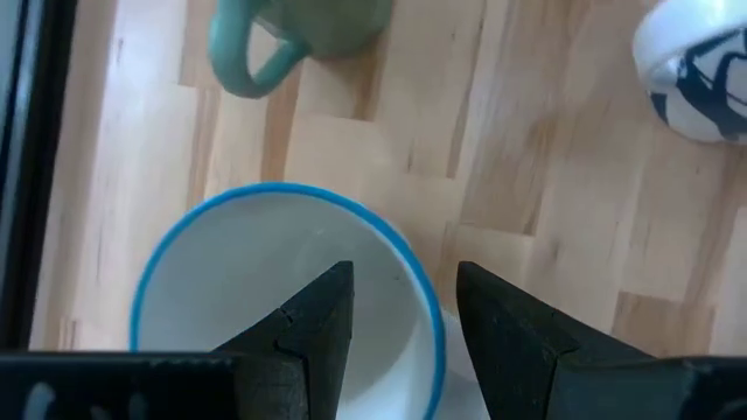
For a straight-on approach to the green mug, what lateral and vertical repositioning does the gripper need first (centimeters)?

Left by 3.2 centimetres, then up by 7.5 centimetres.

How far away from the viewer does the green mug sit (centimeters)?

15.9 centimetres.

